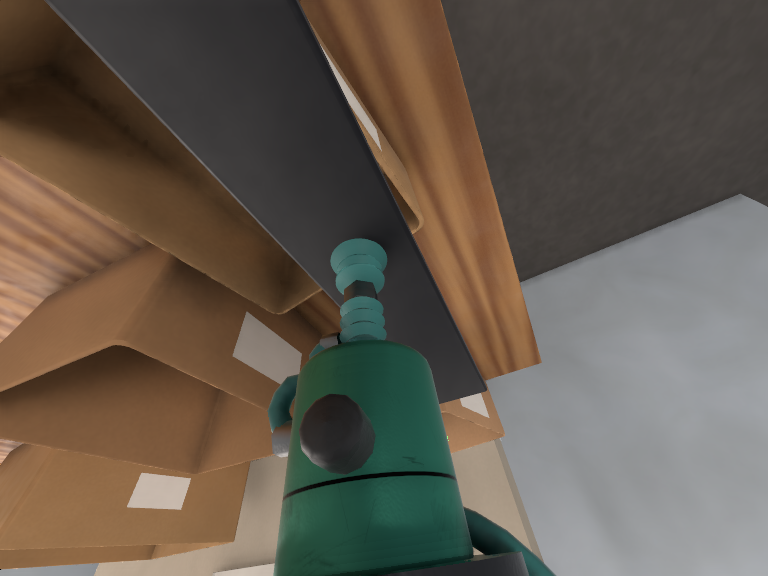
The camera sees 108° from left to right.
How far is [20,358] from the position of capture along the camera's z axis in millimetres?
253

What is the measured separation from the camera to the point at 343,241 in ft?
0.377

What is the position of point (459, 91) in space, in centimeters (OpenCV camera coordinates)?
(6.7, -17.5, 25.0)

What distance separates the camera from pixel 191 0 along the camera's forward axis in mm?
64

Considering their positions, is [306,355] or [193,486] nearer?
[306,355]

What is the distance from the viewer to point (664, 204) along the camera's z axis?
1.274m

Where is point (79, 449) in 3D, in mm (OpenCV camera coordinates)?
(-374, 198, 344)

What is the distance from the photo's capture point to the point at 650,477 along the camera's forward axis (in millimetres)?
911

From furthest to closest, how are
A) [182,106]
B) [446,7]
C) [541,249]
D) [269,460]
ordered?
[541,249] → [269,460] → [446,7] → [182,106]

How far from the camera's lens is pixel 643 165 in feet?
3.694

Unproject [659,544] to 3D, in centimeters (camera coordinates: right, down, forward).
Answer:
(81.4, 75.8, 82.6)

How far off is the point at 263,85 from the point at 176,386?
560 mm

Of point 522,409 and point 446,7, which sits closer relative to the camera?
point 446,7

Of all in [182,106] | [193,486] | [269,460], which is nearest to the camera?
[182,106]

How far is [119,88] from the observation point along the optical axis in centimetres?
22.2

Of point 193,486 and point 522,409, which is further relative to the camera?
point 522,409

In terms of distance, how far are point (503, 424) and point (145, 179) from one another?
1.378m

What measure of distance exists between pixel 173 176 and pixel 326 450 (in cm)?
31.1

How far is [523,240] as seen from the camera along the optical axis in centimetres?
134.4

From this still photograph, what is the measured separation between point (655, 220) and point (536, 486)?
132.1cm

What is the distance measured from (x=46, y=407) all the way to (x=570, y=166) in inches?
59.08

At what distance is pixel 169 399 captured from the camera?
45.9 cm

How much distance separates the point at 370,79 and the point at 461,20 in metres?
0.798
